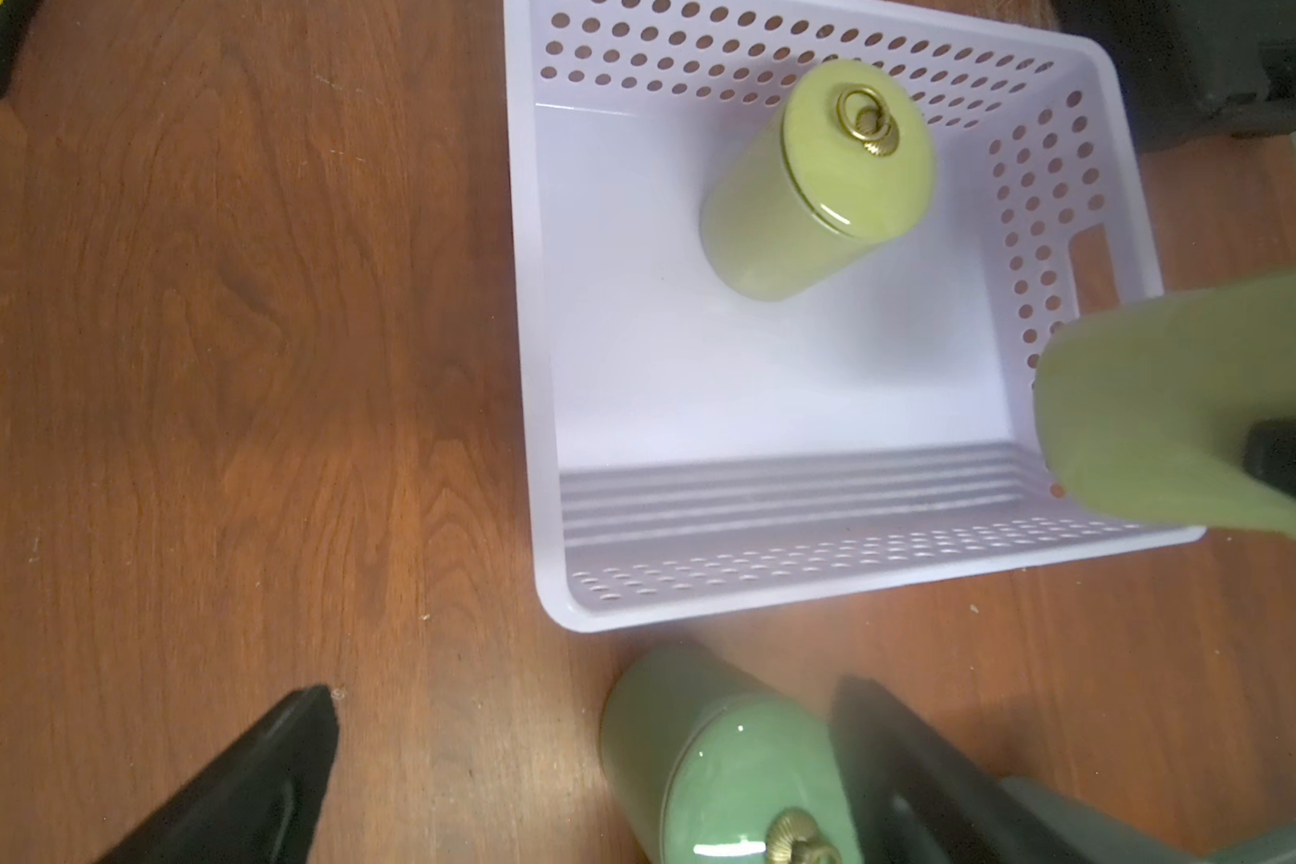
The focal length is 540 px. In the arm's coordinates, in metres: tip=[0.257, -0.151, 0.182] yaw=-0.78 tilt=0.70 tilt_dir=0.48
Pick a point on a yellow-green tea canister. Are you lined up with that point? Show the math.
Yellow-green tea canister: pixel (827, 187)
Where the gripper would land if lowered straight down: (499, 576)
Offset right in the image ≈ 0.127 m
Offset up in the image ≈ 0.159 m
Image right, in the arm's axes = (cos(yaw), sin(yaw)) = (cos(-0.78), sin(-0.78)) = (0.711, -0.703)
Image up, in the arm's axes = (-sin(yaw), cos(yaw)) = (0.703, 0.711)
Move = offset right * image right + offset up * image up = 0.127 * (0.711, -0.703) + 0.159 * (0.703, 0.711) = (0.202, 0.024) m
New position = tip + move = (0.257, -0.151) + (0.202, 0.024) = (0.459, -0.127) m
Distance to move = sqrt(0.202^2 + 0.024^2) = 0.203 m
Lined up (within 0.02 m)? 0.203 >= 0.02, so no
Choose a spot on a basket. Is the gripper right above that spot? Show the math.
Basket: pixel (789, 451)
Where the gripper would land if lowered straight down: (499, 576)
Offset right in the image ≈ 0.160 m
Offset up in the image ≈ 0.060 m
Image right, in the arm's axes = (cos(yaw), sin(yaw)) = (cos(-0.78), sin(-0.78)) = (0.711, -0.703)
Image up, in the arm's axes = (-sin(yaw), cos(yaw)) = (0.703, 0.711)
Move = offset right * image right + offset up * image up = 0.160 * (0.711, -0.703) + 0.060 * (0.703, 0.711) = (0.156, -0.070) m
New position = tip + move = (0.257, -0.151) + (0.156, -0.070) = (0.413, -0.221) m
Distance to move = sqrt(0.156^2 + (-0.070)^2) = 0.171 m
Lined up (within 0.02 m)? 0.171 >= 0.02, so no
